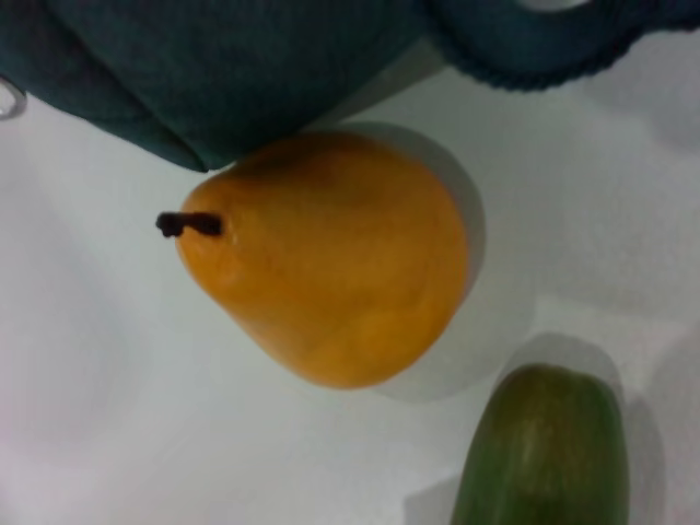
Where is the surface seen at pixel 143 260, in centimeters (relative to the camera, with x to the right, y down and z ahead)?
(-7.6, -0.1, 23.6)

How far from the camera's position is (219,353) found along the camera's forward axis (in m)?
0.23

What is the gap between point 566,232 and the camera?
19.6cm

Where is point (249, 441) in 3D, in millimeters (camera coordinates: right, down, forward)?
(-36, 60, 225)

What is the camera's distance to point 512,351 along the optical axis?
0.20 meters

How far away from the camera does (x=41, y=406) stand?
24.6 centimetres

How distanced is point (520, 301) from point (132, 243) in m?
0.14

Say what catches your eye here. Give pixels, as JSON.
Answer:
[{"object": "pear", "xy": [329, 257]}]

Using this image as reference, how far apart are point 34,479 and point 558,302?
198 mm

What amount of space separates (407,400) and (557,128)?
0.10 meters

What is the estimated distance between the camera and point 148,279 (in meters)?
0.24

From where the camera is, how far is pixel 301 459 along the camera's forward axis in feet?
0.72

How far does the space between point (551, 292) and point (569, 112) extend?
0.175 ft

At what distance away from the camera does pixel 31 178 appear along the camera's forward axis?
250 mm

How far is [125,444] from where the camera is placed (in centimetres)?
23.7
